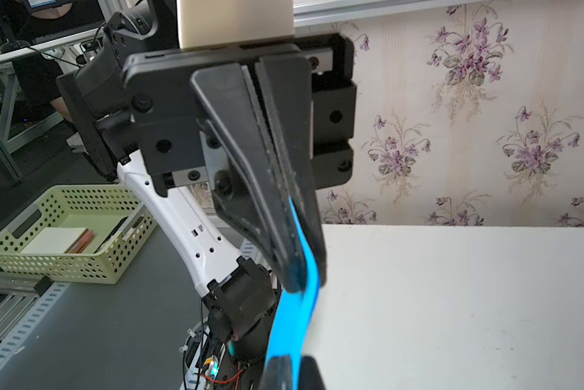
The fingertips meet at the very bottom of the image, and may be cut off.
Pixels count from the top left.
the blue strip located at (297, 304) depth value:
10 cm
the blue strip located at (297, 304) alignment move from the gripper axis:
right 0 cm, up 1 cm
